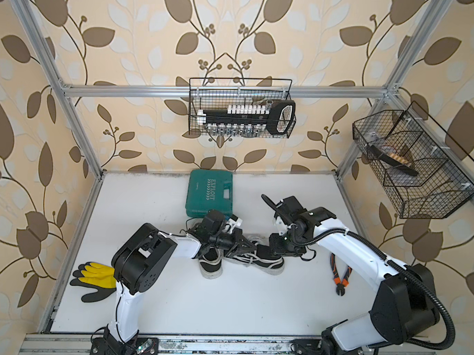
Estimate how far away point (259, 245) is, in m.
0.909
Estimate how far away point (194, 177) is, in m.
1.166
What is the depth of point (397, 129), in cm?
85.9
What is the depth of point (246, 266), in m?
0.916
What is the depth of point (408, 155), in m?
0.815
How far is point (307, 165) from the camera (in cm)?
123.8
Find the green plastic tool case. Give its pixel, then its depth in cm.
(209, 190), 109.2 cm
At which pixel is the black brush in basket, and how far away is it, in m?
(389, 154), 0.766 m
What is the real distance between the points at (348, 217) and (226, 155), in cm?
59.2
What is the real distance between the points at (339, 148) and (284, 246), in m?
0.672
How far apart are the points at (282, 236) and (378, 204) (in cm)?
53.9
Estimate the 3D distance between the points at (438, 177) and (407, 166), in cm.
8.1
